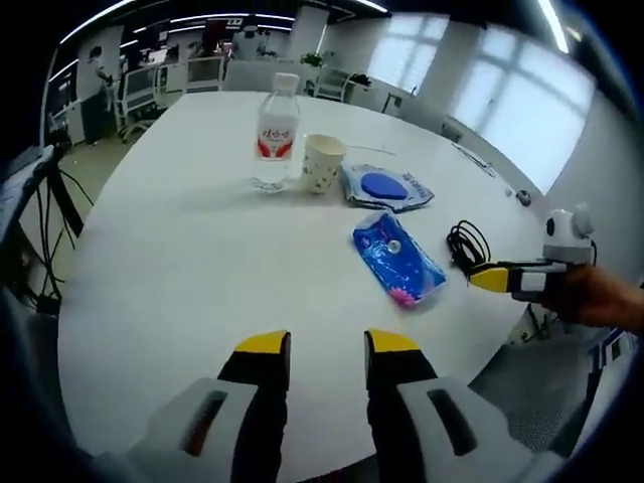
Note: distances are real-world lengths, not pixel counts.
**Question:** Determine the distance from pixel (220, 334) to pixel (438, 284). Reply in plain English.
**Answer:** Roughly 0.256 metres in a straight line.

**Question:** Who is nearer to the camera, pixel (353, 161) or pixel (385, 61)? Reply in plain English.
**Answer:** It's pixel (353, 161).

**Question:** Please estimate how far pixel (285, 191) lies from pixel (385, 61). Reply in plain English.
**Answer:** Around 4.432 metres.

**Question:** Camera-to-pixel (285, 191) range? Reply in plain English.
**Answer:** The camera is 0.324 metres from pixel (285, 191).

**Question:** What is the distance between the camera and pixel (438, 284)? Reply in plain English.
**Answer:** 0.244 metres from the camera.

